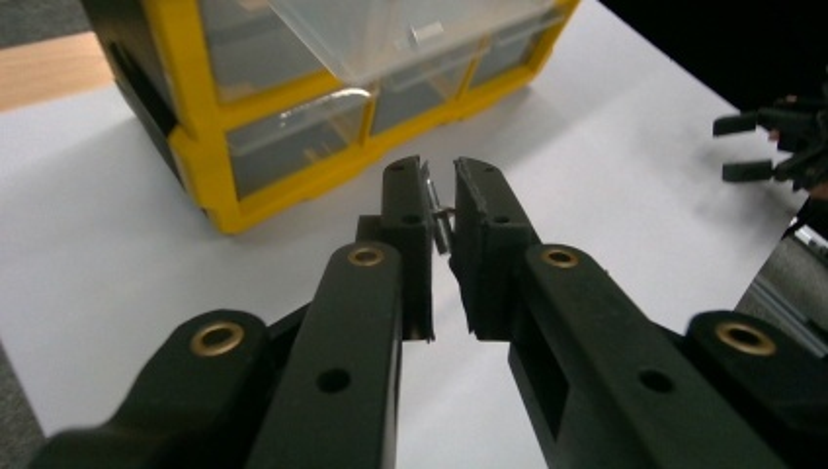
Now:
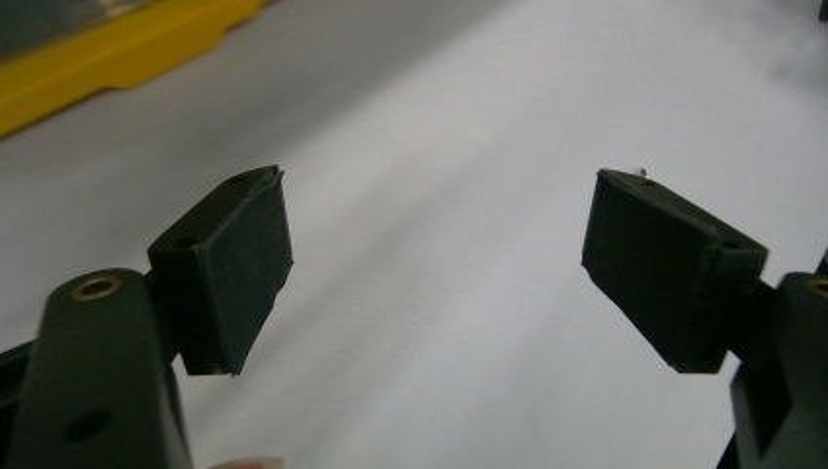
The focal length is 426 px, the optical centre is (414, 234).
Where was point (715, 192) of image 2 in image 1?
[652, 286]
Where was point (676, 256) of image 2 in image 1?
on the gripper
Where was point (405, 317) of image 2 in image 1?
[465, 344]
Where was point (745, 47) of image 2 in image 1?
[678, 192]
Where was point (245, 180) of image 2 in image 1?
on the gripper
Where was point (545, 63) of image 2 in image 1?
[549, 196]
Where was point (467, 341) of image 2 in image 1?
[499, 361]
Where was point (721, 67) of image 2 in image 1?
[662, 204]
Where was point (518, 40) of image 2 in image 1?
[533, 180]
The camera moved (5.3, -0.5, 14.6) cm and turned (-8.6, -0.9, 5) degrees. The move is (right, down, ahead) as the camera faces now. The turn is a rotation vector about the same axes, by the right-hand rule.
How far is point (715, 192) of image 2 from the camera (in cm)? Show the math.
Same point in image 1: (652, 286)
Lens distortion: small
Corrected for the turn = (652, 286) rotated by (8.6, 0.9, -5) degrees = (661, 201)
Shift in x = 661 - 715 = -54 px
Pixels from centre = 661 - 414 = 247 px
Depth = (focal length * move right - pixels from centre * move ahead) / shift = (426 * 5.3 - 247 * 14.6) / (-54) = (2257.8 - 3606.2) / (-54) = -1348.4 / (-54) = 25.0 cm
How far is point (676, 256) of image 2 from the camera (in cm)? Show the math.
Same point in image 1: it moves with the camera, so can't triangulate
Depth by eye: about 8.1 cm
